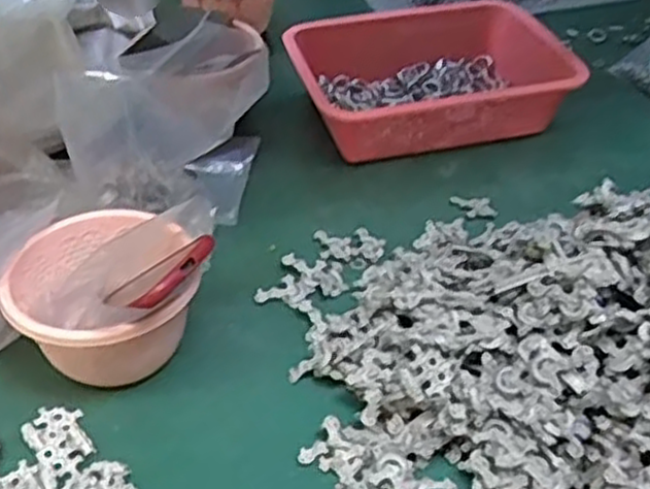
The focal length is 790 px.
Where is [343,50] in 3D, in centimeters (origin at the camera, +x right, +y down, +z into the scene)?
(2.3, -24.0, 99.6)

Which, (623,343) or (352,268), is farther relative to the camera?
(352,268)

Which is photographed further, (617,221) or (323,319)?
(323,319)

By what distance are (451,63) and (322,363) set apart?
544 mm

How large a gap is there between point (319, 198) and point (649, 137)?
0.386m

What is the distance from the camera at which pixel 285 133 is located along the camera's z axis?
0.919 meters

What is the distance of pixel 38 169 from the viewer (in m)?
0.804

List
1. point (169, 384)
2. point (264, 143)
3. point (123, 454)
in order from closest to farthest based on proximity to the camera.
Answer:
1. point (123, 454)
2. point (169, 384)
3. point (264, 143)

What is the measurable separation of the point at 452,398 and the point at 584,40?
30.77 inches

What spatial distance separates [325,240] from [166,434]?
268mm

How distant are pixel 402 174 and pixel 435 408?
368mm

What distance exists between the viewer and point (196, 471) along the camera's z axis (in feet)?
1.844

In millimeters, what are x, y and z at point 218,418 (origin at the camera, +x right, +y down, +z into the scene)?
(-82, 133, 601)

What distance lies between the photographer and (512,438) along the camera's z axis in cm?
54.6

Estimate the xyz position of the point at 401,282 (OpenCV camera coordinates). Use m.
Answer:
(0.063, 0.031, 0.658)

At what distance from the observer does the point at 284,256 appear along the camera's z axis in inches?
29.41

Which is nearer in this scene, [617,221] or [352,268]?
[617,221]

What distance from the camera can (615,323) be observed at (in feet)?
1.811

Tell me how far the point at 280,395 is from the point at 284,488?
0.089 metres

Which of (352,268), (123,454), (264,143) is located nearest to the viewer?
(123,454)

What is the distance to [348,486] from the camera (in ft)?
1.782

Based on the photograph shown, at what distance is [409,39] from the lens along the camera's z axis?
102.1 centimetres

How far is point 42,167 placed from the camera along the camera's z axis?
31.70 inches
